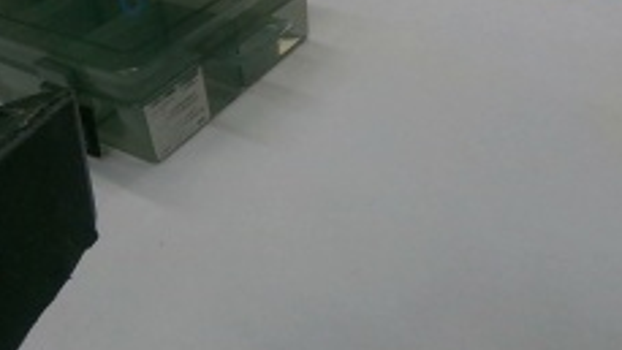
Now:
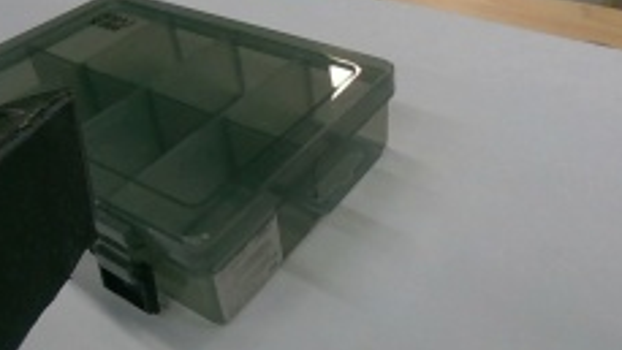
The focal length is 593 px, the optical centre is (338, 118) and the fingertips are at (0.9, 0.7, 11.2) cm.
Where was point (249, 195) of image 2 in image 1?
[174, 43]
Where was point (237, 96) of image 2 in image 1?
out of view
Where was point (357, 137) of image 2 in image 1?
[275, 15]
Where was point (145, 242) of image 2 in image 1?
[84, 85]
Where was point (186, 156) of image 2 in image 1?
[121, 24]
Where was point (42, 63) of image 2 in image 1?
out of view
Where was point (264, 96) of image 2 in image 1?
out of view
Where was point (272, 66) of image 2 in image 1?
out of view
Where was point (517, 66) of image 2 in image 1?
out of view
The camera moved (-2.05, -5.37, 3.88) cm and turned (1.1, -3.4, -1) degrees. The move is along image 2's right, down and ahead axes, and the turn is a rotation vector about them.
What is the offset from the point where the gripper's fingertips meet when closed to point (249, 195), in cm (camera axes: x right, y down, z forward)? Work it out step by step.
In image 1: (174, 43)
Lens distortion: small
Corrected for the turn = (174, 43) rotated by (-1.1, 3.4, 1) degrees = (213, 53)
Parallax in y = 53 - 195 = -142 px
Pixels from centre = 53 - 118 = -65 px
Depth = (focal length * move down - pixels from centre * move ahead) / parallax = (593 * (-5.37) - (-65) * 3.88) / (-142) = (-3184.41 - (-252.2)) / (-142) = -2932.21 / (-142) = 20.6 cm
Right of the camera = (x - centre x) * depth / focal length = (249 - 338) * 20.6 / 593 = -3.1 cm
Down from the camera = (y - centre y) * depth / focal length = (195 - 118) * 20.6 / 593 = 2.7 cm
From the fingertips = (right, down, depth) - fingertips = (-3.1, 2.7, 20.6) - (0.9, 0.7, 11.2) = (-4.0, 2.0, 9.4) cm
Between the fingers? no
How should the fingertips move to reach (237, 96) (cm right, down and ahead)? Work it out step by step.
In image 1: out of view, so can't triangulate
Depth by eye ~ 26.8 cm
Right of the camera = (x - centre x) * depth / focal length = (237 - 338) * 26.8 / 593 = -4.6 cm
Down from the camera = (y - centre y) * depth / focal length = (96 - 118) * 26.8 / 593 = -1.0 cm
From the fingertips = (right, down, depth) - fingertips = (-4.6, -1.0, 26.8) - (0.9, 0.7, 11.2) = (-5.5, -1.7, 15.6) cm
Between the fingers? no
